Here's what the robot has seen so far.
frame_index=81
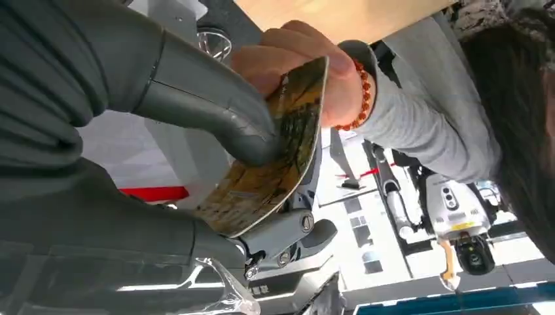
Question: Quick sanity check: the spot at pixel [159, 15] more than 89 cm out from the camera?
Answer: yes

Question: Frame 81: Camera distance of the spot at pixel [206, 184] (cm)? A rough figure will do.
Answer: 101 cm

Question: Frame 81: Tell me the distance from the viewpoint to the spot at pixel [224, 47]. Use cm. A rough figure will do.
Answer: 166 cm

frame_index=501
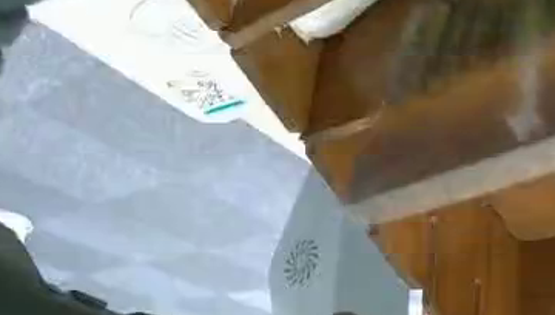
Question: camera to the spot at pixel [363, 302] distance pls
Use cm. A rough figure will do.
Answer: 118 cm

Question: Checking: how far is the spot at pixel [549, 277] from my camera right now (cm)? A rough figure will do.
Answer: 20 cm

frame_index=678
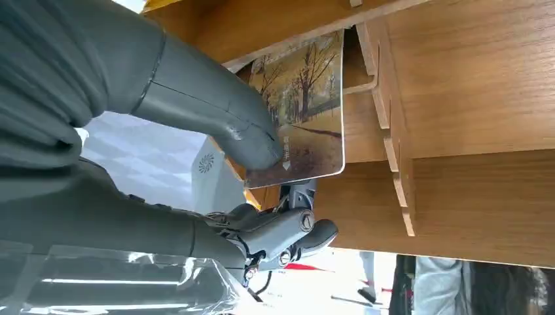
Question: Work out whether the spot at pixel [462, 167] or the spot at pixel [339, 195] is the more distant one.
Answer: the spot at pixel [339, 195]

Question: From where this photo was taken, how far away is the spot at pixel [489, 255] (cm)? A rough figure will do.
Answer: 16 cm

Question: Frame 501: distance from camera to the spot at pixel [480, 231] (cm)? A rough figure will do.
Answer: 20 cm

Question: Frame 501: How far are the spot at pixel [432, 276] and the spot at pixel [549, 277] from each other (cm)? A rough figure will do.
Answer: 6 cm

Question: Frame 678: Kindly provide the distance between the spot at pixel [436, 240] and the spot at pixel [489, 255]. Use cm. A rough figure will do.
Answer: 3 cm

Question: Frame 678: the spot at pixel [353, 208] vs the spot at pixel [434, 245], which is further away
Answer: the spot at pixel [353, 208]

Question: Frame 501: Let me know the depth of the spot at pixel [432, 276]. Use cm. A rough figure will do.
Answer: 17 cm

